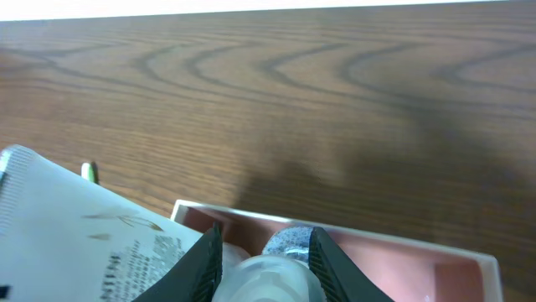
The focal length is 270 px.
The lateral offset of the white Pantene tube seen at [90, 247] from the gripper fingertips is 58 mm to the left.
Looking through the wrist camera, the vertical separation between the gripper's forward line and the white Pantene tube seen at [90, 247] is 4 mm up.
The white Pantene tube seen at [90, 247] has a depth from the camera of 89 mm.
